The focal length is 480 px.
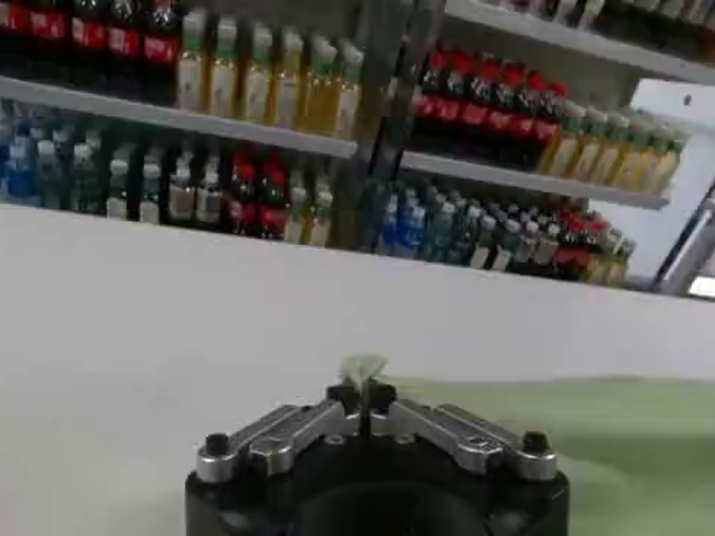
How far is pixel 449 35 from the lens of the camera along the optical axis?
4.628 ft

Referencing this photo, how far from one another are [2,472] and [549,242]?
145.3 cm

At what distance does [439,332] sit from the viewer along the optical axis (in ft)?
1.418

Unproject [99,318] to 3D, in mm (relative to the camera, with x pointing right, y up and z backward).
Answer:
(-184, -36, -332)

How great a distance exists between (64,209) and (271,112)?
21.56 inches

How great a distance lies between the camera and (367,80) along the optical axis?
114.5 centimetres

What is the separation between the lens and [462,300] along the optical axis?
0.492 metres

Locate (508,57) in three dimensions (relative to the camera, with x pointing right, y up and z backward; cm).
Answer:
(45.9, 64.1, -149.3)

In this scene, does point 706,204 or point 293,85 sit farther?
point 706,204

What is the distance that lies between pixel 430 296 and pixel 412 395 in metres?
0.149

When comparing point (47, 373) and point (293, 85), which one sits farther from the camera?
point (293, 85)

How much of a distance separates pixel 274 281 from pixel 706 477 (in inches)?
14.30

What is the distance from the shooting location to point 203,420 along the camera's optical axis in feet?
0.925

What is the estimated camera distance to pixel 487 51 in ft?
4.798

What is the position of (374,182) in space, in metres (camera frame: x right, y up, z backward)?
(0.040, 0.203, -1.160)

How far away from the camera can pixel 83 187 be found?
43.21 inches

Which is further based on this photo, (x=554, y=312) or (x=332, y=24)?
(x=332, y=24)

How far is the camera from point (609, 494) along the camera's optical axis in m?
0.315

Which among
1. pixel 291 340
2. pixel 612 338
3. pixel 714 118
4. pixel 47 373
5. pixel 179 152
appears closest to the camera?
pixel 47 373

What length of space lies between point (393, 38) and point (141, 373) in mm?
967

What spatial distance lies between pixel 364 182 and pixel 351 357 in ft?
2.757

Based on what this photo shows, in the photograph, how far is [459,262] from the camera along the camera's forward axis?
4.761 feet

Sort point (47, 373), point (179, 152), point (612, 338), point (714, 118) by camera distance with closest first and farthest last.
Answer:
point (47, 373) < point (612, 338) < point (179, 152) < point (714, 118)
